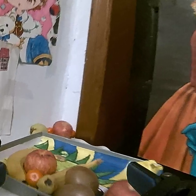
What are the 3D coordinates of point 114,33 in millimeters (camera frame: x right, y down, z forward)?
(60, -217, 607)

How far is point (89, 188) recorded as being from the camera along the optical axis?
26.0cm

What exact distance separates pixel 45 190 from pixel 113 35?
0.519 metres

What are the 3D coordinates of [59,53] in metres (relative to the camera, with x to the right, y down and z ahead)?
(-0.125, -0.151, 0.605)

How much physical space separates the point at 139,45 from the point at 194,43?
0.232 m

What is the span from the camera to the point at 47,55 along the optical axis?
564 mm

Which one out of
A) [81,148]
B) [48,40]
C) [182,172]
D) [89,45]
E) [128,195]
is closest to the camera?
[128,195]

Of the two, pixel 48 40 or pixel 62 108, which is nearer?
pixel 48 40

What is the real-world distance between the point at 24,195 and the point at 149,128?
1.908 feet

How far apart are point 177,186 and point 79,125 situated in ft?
1.882

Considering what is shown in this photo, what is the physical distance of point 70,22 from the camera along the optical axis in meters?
0.624

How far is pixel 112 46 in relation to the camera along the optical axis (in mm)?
605

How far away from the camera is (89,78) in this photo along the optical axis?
2.015 feet

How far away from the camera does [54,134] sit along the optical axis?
57.7cm

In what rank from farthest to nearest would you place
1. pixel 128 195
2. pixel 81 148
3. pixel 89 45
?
pixel 89 45 → pixel 81 148 → pixel 128 195

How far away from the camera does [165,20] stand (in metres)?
0.683

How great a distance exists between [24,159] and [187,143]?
59.5 cm

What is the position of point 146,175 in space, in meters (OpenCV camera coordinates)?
(0.030, 0.044, 0.100)

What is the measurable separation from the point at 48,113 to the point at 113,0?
1.463 ft

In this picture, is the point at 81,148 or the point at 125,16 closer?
the point at 81,148

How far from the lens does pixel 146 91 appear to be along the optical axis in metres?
0.740

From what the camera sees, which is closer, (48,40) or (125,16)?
(48,40)

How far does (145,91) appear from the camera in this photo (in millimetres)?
743
